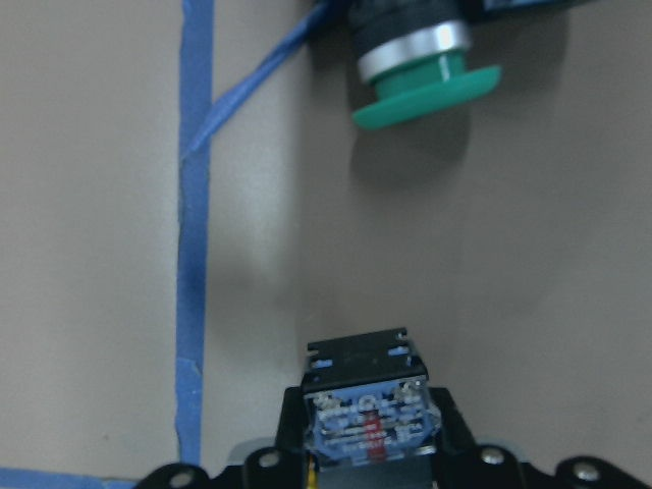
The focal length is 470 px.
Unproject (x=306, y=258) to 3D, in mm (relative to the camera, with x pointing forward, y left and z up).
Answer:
(179, 9, -6)

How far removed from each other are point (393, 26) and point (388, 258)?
80 mm

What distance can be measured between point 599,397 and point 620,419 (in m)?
0.014

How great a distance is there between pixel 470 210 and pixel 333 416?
0.289ft

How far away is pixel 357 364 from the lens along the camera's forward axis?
0.153 metres

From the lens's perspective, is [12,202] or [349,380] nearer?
[349,380]

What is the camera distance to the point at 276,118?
0.558 feet

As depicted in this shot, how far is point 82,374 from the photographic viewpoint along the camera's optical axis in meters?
0.187

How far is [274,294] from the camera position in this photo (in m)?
0.182

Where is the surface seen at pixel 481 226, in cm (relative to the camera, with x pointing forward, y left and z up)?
(17.5, -5.6, 0.6)

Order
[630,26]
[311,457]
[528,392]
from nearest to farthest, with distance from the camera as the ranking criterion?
[311,457], [630,26], [528,392]

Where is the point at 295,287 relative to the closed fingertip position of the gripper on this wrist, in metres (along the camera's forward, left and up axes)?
(0.021, 0.025, 0.042)

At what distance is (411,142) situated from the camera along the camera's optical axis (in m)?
0.170

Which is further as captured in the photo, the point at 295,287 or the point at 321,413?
the point at 295,287

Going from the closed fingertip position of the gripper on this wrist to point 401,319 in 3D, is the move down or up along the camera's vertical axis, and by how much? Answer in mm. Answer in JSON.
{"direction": "up", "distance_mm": 29}

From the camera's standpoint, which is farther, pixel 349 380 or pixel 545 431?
pixel 545 431

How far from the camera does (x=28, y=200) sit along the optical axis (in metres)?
0.173

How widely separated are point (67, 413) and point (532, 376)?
187 mm

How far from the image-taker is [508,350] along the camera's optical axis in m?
0.185

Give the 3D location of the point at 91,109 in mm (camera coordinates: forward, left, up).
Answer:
(168, 85, 48)

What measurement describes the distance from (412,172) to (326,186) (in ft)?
0.104

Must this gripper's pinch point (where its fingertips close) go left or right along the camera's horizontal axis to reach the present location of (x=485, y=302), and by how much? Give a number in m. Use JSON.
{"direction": "right", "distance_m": 0.047}

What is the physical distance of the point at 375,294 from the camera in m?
0.181

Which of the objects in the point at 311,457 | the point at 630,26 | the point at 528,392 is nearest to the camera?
the point at 311,457

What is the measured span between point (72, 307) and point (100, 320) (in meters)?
0.011

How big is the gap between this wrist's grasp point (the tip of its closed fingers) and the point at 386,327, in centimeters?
3.6

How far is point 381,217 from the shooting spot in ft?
0.574
